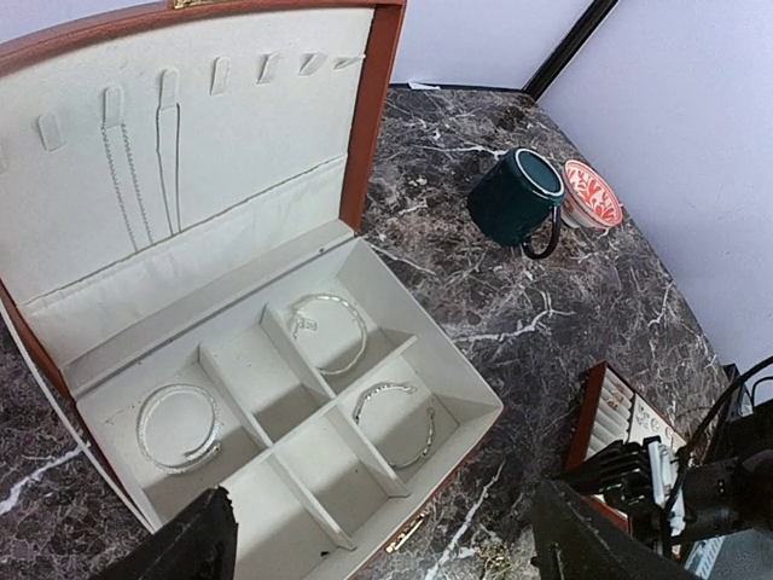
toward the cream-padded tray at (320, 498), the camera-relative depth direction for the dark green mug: closer
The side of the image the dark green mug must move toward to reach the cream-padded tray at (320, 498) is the left.
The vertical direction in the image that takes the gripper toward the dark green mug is up.
